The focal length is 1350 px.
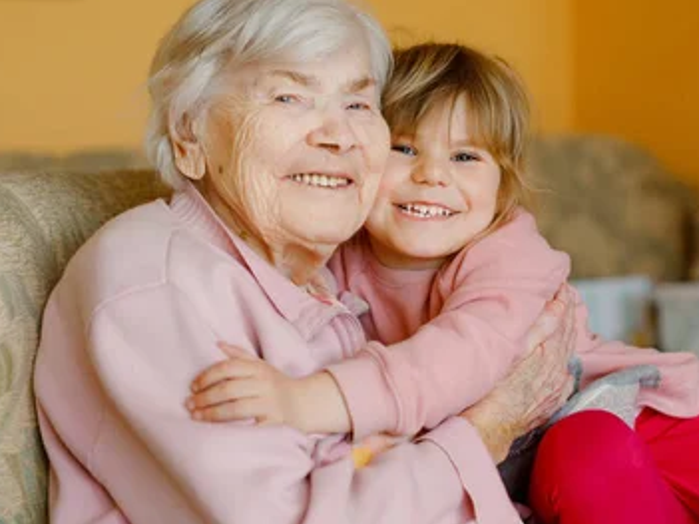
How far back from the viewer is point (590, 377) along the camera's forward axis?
1720 millimetres

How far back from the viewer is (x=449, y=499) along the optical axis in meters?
1.26

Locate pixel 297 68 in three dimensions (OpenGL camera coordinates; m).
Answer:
(-0.05, 0.20, -1.38)

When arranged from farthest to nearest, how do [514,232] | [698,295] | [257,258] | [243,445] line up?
[698,295]
[514,232]
[257,258]
[243,445]

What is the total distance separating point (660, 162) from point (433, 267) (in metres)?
2.38

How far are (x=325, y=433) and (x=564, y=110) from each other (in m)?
3.28

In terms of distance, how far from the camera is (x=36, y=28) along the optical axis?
11.7 feet

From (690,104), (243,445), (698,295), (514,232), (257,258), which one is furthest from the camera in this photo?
(690,104)

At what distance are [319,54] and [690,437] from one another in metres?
0.69

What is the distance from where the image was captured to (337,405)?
4.15 ft

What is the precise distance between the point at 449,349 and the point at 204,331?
299mm

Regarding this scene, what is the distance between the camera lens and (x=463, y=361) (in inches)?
55.1

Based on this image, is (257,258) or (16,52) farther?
(16,52)

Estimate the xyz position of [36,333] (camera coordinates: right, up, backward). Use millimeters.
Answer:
(-304, -70, -1324)

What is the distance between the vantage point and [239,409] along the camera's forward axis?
1167mm

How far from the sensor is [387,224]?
161 cm

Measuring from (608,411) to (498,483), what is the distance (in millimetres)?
342

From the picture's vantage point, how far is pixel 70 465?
4.19ft

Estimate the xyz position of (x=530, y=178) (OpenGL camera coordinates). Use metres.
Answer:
(0.23, 0.11, -1.73)

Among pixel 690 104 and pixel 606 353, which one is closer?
pixel 606 353

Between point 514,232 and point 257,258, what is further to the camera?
point 514,232

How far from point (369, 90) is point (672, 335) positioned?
213cm

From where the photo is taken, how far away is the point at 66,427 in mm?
1268
